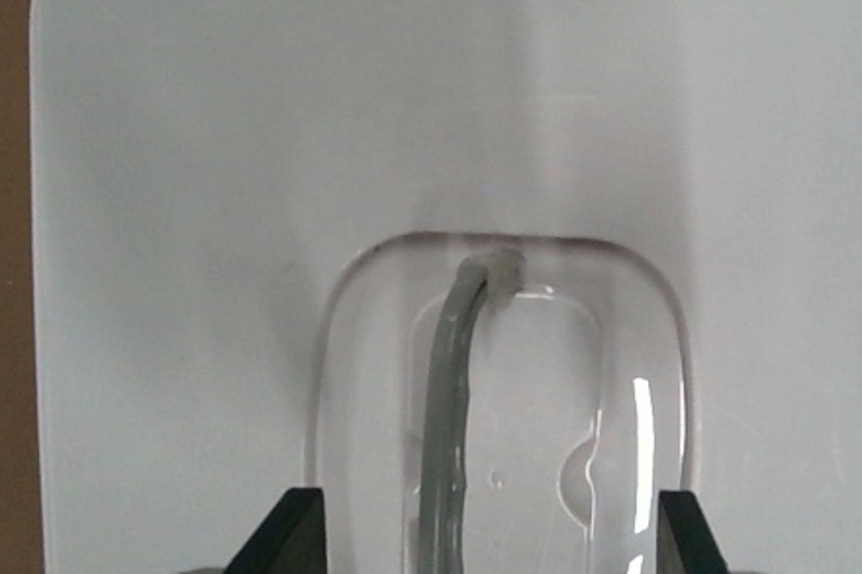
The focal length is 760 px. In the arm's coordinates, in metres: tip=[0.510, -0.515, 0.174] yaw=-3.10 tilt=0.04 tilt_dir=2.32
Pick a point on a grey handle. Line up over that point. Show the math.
Grey handle: pixel (443, 486)
Going straight down, the gripper lands at: (493, 483)
Gap right in the image ≈ -0.012 m
Gap up in the image ≈ 0.003 m
Image right, in the arm's axes = (cos(yaw), sin(yaw)) = (cos(-3.10), sin(-3.10)) = (-0.999, -0.042)
Image up, in the arm's axes = (-sin(yaw), cos(yaw)) = (0.042, -0.999)
Move = gap right * image right + gap up * image up = -0.012 * (-0.999, -0.042) + 0.003 * (0.042, -0.999) = (0.012, -0.002) m
New position = tip + move = (0.510, -0.515) + (0.012, -0.002) = (0.522, -0.517) m
Distance to move = sqrt(0.012^2 + (-0.002)^2) = 0.012 m
Already lined up (within 0.02 m)? 0.012 < 0.02, so yes
